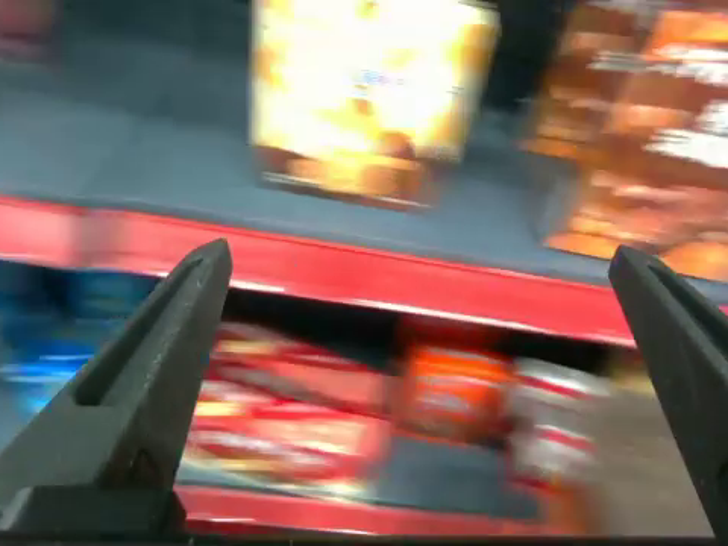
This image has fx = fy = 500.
**Which object has the greater depth, point (132, 81) or point (422, 108)?**
point (132, 81)

**How far does the camera sit from point (199, 232)? [cm] Roughly is fine.**
35

**What's the distance to point (128, 173) from the camera position? [cm] Roughly is fine.**
37

**dist point (199, 232) to point (329, 146)? [cm] Roughly is fine.**
11

**What's the camera's distance to point (640, 38)? [cm] Roughly is fine.**
27

**please estimate depth for point (3, 404)
[cm] Roughly is fine.**
65

**How far is point (329, 146) from me, looking through this camera? [cm] Roughly is fine.**
34

